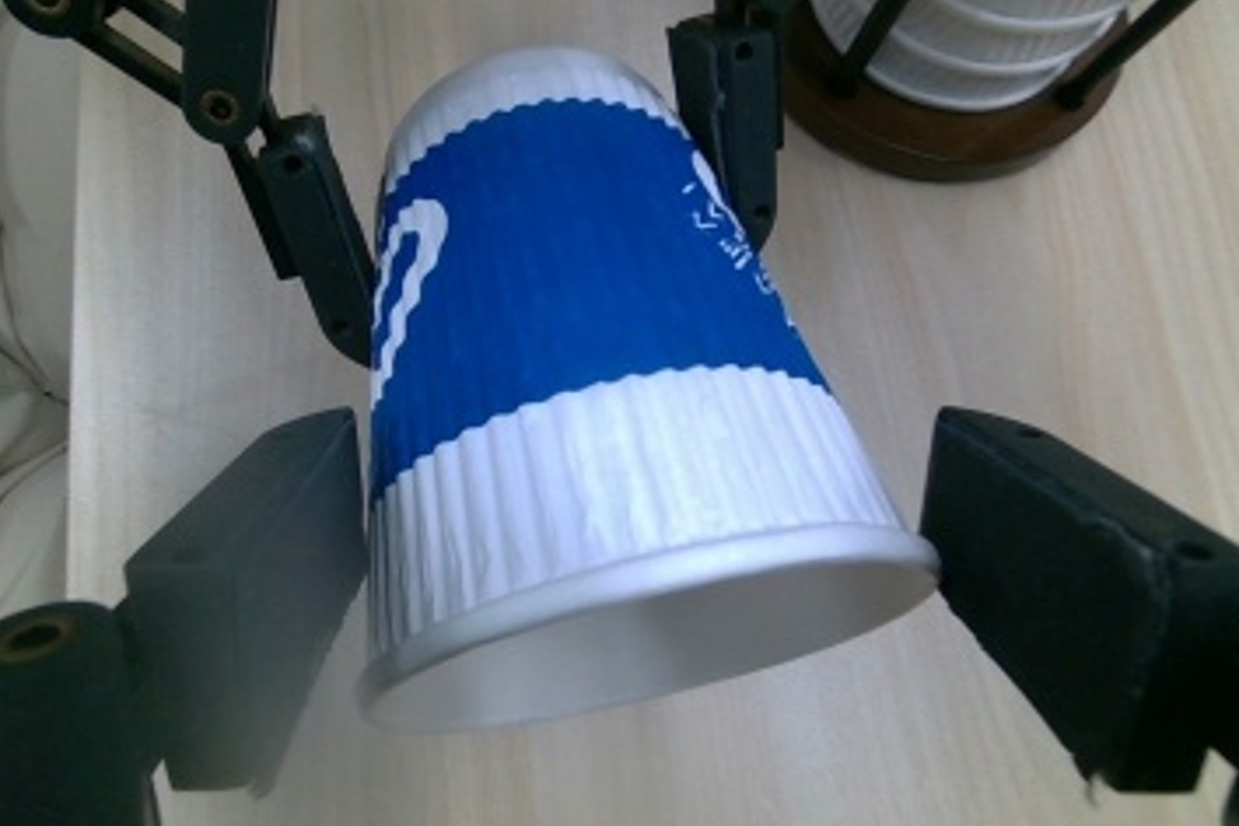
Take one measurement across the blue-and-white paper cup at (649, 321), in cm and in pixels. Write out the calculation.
Physical span ≈ 10.0 cm
Endpoints: (649, 89), (649, 694)
Span in the image = 694 − 89 = 605 px
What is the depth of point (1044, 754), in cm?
18.3
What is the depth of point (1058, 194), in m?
0.214
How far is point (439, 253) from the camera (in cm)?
10.2
